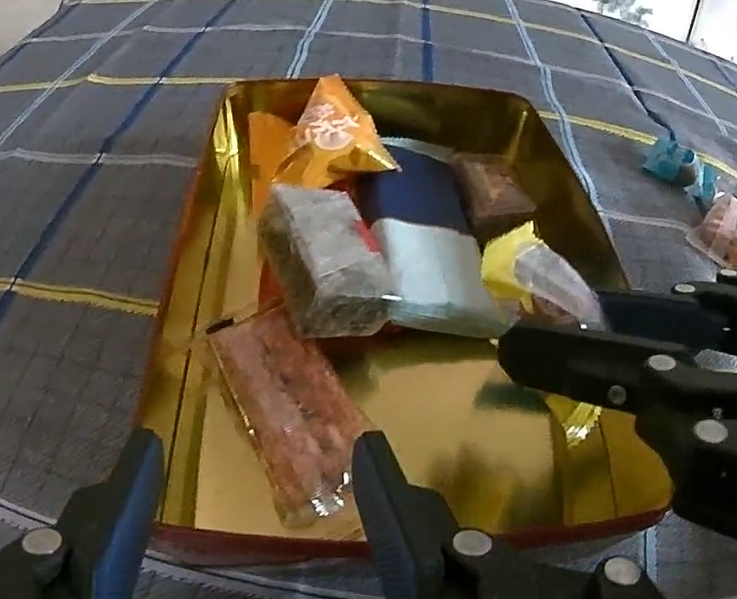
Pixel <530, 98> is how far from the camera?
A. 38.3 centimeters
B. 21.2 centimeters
A.
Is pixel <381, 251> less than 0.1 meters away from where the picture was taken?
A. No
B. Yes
A.
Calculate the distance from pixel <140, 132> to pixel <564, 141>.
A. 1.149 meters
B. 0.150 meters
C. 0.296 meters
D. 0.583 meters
C.
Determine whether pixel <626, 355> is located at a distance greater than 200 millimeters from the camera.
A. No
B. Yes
A.
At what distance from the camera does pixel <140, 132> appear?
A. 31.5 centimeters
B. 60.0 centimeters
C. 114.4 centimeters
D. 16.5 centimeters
A.
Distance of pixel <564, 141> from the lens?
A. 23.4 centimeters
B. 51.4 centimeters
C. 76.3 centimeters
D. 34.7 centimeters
D.
